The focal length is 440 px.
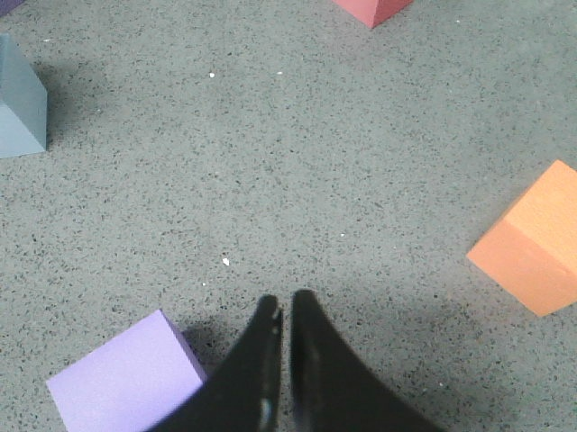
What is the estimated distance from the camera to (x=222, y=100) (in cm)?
36.7

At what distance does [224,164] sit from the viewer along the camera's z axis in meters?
0.340

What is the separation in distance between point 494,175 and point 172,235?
0.802ft

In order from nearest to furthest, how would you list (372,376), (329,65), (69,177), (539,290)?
(372,376), (539,290), (69,177), (329,65)

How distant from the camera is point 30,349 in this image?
0.906ft

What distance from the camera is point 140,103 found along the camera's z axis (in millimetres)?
364

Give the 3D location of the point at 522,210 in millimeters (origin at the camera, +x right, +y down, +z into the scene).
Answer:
(137, 3, 259)

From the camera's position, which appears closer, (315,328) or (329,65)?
(315,328)

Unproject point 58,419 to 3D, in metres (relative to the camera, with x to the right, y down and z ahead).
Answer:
(-0.132, 0.124, 0.259)

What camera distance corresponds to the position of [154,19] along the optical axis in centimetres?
40.7

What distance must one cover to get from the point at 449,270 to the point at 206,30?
29.0 centimetres

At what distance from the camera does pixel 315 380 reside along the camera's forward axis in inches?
3.03

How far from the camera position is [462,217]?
32.5cm

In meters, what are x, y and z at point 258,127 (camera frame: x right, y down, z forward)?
(-0.022, -0.063, 0.356)

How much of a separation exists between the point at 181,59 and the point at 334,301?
244 millimetres

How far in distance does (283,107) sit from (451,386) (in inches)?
9.29

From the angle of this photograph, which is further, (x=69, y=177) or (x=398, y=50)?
(x=398, y=50)

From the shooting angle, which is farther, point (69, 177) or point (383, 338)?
point (69, 177)

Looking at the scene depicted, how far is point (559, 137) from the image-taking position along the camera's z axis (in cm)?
35.9

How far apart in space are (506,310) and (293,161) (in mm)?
180

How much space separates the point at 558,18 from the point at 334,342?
1.528ft

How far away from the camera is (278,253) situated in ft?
1.011

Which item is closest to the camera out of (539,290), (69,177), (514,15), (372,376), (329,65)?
(372,376)
